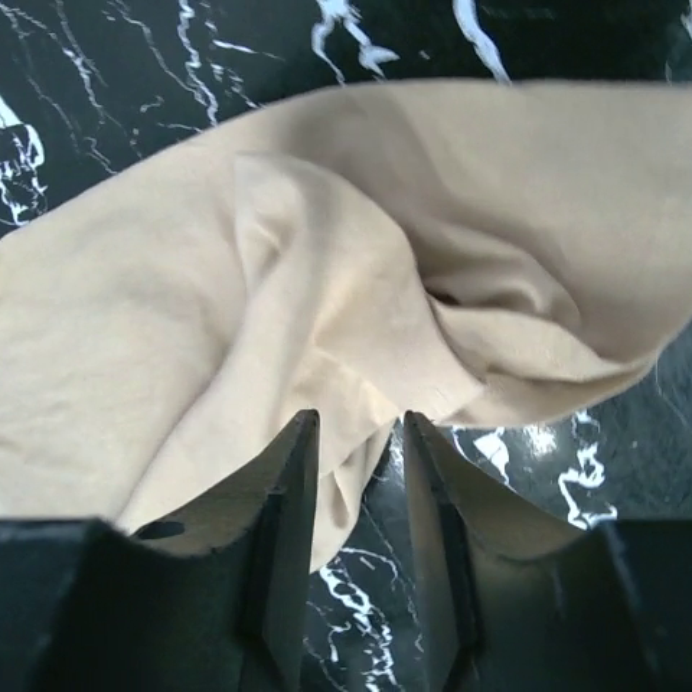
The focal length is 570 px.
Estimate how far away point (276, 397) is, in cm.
25.5
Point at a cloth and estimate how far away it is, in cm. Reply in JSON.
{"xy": [467, 253], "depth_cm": 22.8}
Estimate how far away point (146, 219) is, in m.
0.28
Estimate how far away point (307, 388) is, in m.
0.26
